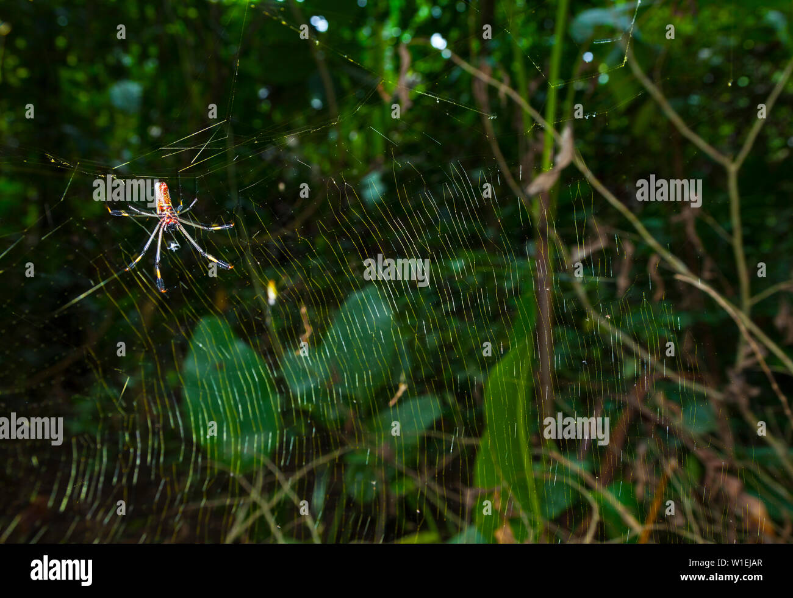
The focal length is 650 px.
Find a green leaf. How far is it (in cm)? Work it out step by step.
Pixel: (510, 429)
Endpoints: (491, 541), (526, 296)
Span in pixels = √((526 - 491)² + (541 - 296)²) = 247 px
Actual span ≈ 25.0 cm
Depth = focal length × actual span / span in pixels = 650 × 25.0 / 247 = 65.8 cm
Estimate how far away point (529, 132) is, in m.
0.73
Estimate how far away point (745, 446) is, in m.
0.74
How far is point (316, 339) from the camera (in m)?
0.65
